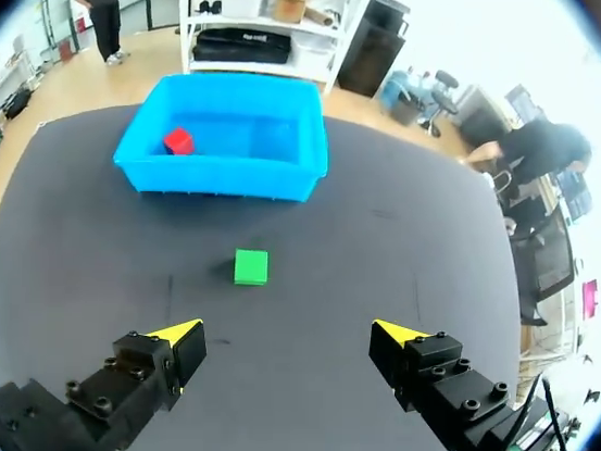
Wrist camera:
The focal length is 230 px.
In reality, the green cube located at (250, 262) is 0.031 m wide.
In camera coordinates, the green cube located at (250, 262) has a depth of 0.213 m.
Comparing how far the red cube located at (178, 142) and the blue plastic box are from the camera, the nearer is the red cube.
